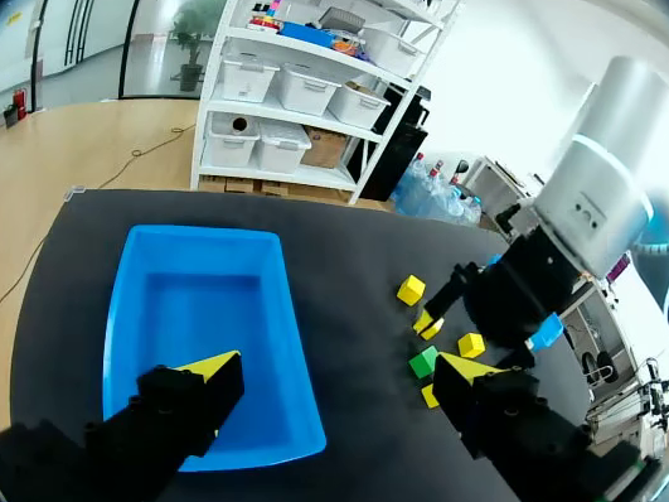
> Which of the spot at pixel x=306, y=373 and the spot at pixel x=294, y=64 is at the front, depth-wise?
spot at pixel x=306, y=373
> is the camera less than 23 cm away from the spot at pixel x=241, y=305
No.
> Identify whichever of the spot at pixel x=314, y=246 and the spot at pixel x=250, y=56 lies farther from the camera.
spot at pixel x=250, y=56
